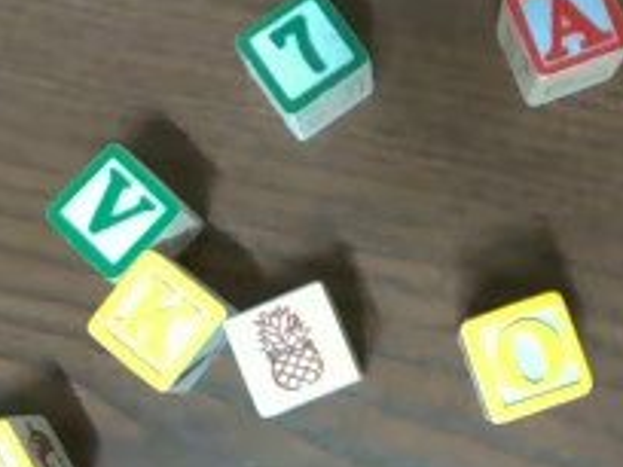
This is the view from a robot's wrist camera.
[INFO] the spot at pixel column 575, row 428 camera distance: 0.296 metres
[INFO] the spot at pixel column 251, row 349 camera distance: 0.279 metres
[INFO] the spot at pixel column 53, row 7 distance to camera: 0.336 metres
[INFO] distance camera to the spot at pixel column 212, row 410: 0.308 metres
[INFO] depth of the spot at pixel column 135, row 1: 0.333 metres
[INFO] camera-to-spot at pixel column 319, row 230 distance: 0.314 metres
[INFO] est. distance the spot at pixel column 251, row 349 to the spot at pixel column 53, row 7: 0.140 metres
